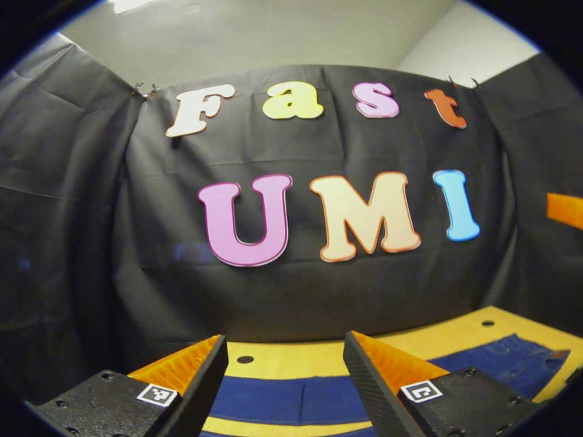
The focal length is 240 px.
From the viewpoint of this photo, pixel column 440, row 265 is 24.1 in away.
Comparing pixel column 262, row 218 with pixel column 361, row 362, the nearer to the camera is pixel column 361, row 362.
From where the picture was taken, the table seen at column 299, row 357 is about 23.4 in away.
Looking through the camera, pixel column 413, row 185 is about 26.0 in away.
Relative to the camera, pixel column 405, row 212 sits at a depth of 25.6 in.
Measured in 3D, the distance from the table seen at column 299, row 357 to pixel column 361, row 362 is 25.3 in.
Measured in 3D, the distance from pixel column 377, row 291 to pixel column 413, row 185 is 15.5 in.
